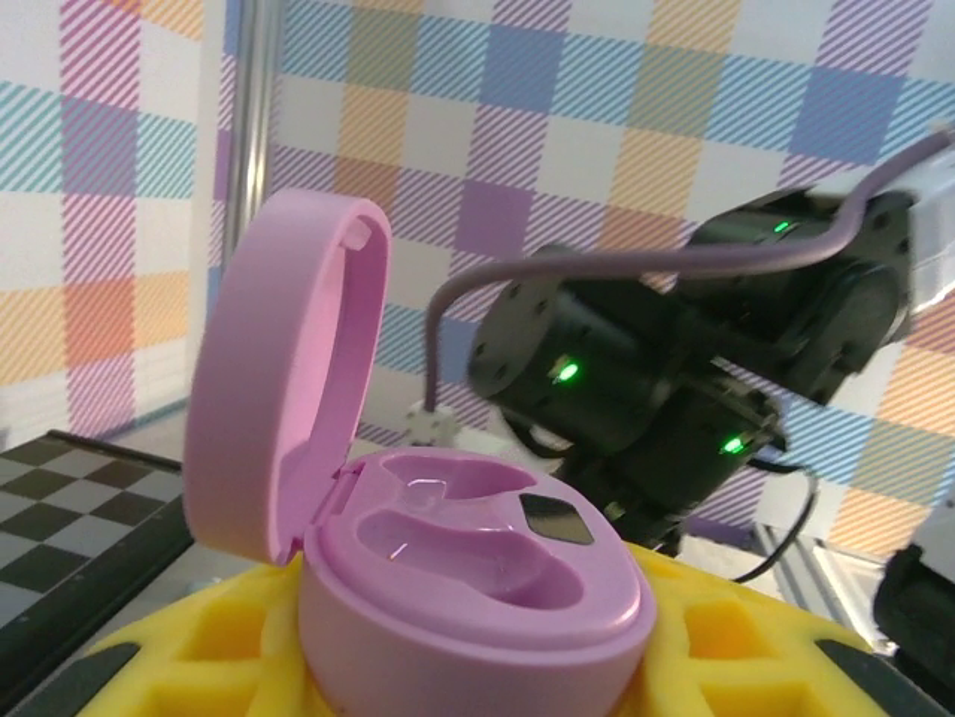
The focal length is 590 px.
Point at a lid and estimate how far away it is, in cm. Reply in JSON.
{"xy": [287, 354], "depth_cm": 5.4}
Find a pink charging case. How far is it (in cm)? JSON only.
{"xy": [528, 620], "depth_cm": 5.3}
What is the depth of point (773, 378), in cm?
21.5
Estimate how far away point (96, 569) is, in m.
0.386
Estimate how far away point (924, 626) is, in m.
0.370
